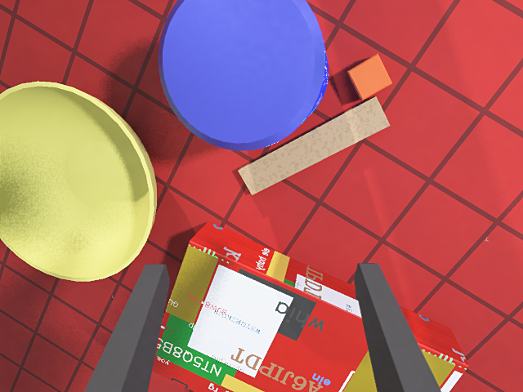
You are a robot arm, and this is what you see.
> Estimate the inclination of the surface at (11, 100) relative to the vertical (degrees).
16
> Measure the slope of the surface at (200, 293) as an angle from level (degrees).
0
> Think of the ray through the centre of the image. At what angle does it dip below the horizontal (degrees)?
70
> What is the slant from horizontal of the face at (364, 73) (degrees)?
0
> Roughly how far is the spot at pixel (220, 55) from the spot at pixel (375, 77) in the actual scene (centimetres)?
11.6
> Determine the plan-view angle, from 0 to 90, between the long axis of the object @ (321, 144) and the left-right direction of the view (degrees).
30
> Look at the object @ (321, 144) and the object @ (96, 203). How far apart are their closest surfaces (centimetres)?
6.0
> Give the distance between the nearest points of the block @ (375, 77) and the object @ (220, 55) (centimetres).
1.2
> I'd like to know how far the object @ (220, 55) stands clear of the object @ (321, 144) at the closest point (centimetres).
0.9
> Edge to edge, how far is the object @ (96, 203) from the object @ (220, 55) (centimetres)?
5.9
